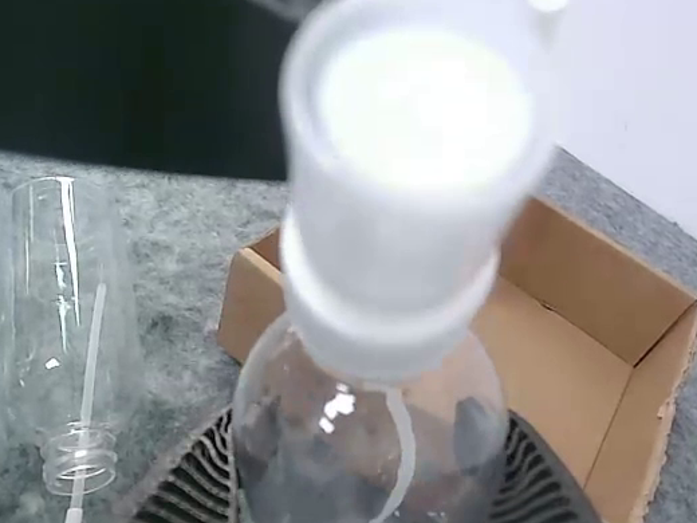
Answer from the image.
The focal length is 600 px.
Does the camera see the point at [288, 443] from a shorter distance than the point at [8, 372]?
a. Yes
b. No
a
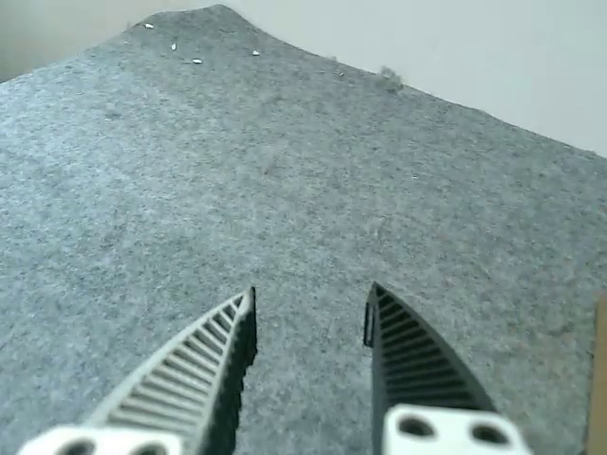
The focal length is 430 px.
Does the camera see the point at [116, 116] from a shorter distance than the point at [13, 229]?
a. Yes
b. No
b
